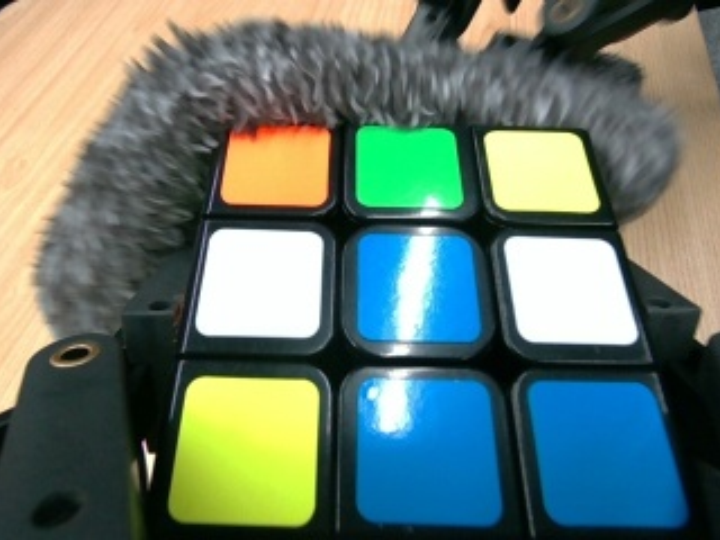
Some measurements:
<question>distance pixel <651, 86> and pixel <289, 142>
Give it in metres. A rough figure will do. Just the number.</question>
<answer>0.26</answer>
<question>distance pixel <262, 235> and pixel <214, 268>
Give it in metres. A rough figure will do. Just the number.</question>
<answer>0.01</answer>
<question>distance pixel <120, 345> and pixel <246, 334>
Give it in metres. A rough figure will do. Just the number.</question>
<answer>0.02</answer>
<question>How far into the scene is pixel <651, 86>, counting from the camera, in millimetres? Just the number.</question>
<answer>269</answer>
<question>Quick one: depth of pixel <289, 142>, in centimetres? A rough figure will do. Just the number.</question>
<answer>9</answer>
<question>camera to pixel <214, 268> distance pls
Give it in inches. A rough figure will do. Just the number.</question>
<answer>3</answer>
